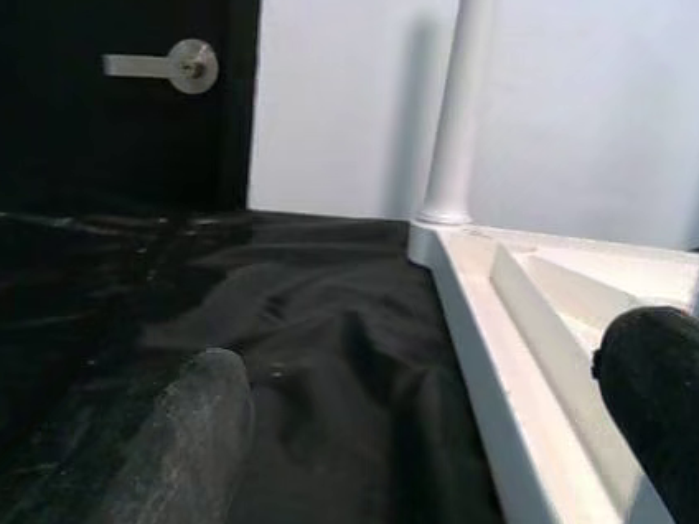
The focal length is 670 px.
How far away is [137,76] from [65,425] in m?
0.633

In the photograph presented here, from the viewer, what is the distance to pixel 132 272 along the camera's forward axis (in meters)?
0.551

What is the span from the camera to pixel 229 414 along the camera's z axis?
0.093 meters

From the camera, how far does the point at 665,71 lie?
0.767 meters

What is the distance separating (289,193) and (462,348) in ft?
1.434

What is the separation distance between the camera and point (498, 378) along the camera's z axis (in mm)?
341

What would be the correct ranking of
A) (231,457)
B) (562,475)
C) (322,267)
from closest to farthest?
(231,457) < (562,475) < (322,267)

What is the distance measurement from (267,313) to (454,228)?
235 mm

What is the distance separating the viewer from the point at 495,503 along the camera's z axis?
0.284 m

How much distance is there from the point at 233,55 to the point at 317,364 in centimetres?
47.2

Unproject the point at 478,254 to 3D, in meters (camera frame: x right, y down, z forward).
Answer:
(0.118, -0.006, 0.605)

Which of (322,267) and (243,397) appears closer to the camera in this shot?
(243,397)

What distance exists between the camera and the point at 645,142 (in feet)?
2.595

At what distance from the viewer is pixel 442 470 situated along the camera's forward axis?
0.305 metres

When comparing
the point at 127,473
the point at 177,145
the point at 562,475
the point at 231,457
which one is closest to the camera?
the point at 127,473

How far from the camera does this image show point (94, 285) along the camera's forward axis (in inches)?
20.14

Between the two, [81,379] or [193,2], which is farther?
[193,2]

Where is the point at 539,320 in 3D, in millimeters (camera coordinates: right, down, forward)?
(127, 39, 439)

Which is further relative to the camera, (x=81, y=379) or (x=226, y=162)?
(x=226, y=162)

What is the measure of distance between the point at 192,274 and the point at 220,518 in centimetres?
48.8

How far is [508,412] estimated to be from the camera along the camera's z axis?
31.0 centimetres

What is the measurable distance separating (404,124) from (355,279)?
0.270 metres

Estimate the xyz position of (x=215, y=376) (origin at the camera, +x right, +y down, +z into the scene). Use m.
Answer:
(-0.018, 0.016, 0.092)
